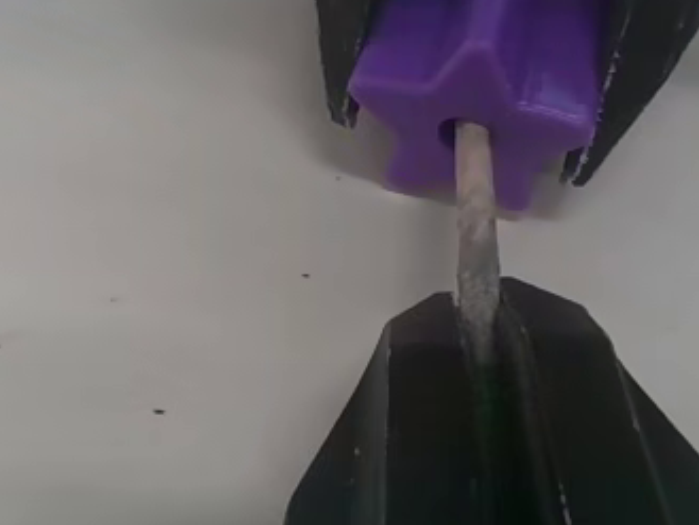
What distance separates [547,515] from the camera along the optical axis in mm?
62

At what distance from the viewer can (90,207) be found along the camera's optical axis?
118 millimetres

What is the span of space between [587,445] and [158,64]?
0.308 ft

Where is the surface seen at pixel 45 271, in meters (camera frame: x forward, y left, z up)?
(0.113, 0.040, -0.001)

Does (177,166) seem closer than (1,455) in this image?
No

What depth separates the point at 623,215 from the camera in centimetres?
12.3

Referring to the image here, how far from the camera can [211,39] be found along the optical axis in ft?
0.443

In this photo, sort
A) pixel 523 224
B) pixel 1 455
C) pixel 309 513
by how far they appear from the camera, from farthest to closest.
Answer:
pixel 523 224 → pixel 1 455 → pixel 309 513

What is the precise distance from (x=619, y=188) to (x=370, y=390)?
66 millimetres

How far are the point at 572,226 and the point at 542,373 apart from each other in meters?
0.054

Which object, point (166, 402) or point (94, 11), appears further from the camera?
point (94, 11)

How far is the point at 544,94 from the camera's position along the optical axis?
0.344 ft

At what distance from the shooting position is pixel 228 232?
11.7 centimetres

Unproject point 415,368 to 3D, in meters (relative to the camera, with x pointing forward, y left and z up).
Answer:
(0.075, -0.006, -0.009)

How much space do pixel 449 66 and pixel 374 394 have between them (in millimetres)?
46

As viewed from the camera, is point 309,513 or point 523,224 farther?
point 523,224

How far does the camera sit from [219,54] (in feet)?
0.438

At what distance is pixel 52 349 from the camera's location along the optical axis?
0.107 m

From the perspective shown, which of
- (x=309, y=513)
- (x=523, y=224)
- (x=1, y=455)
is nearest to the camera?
(x=309, y=513)

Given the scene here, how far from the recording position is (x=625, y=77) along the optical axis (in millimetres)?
106

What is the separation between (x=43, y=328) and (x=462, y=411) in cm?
6.2

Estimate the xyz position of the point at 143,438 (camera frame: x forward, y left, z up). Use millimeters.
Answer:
(102, 25, -21)
